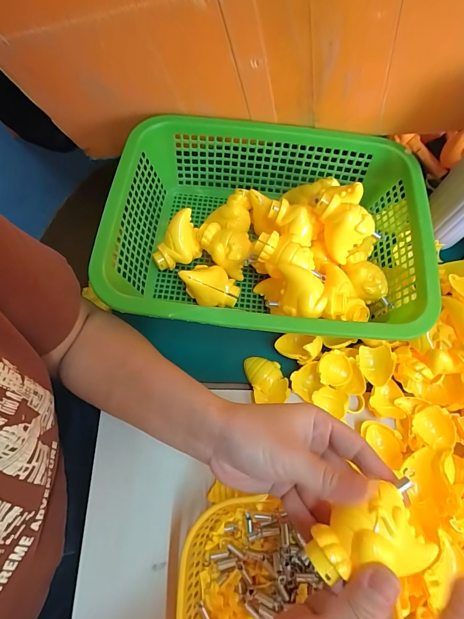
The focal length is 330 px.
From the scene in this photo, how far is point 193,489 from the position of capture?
34.6 centimetres

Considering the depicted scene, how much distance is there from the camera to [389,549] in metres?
0.189

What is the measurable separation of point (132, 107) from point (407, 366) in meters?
0.435

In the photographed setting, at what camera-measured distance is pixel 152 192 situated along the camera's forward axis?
16.96 inches

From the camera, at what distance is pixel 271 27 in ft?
1.140

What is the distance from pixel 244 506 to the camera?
302mm

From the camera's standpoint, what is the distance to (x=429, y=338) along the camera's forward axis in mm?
351

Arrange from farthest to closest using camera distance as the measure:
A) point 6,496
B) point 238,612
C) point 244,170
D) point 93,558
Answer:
point 244,170
point 93,558
point 238,612
point 6,496

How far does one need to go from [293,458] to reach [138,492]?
0.714 ft

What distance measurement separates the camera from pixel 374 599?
0.177 metres

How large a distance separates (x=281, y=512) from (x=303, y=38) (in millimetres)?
491

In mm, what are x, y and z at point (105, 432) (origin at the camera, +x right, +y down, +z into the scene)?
(-139, 135, 364)

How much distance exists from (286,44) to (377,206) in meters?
0.222

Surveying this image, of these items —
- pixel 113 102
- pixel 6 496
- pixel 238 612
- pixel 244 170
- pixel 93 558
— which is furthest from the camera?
pixel 244 170

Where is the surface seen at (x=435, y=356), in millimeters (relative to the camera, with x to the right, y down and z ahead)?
(209, 48, 343)

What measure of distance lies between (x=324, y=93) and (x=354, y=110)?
0.043m

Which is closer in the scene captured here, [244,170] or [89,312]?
[89,312]

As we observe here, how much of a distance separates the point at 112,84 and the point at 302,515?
461mm

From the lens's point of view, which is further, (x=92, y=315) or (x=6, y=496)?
(x=92, y=315)

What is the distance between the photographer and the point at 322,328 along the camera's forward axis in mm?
314

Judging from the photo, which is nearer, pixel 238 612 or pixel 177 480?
pixel 238 612

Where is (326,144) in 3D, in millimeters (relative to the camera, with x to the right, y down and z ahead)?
(117, -205, 414)

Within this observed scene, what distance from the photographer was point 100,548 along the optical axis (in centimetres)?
32.8
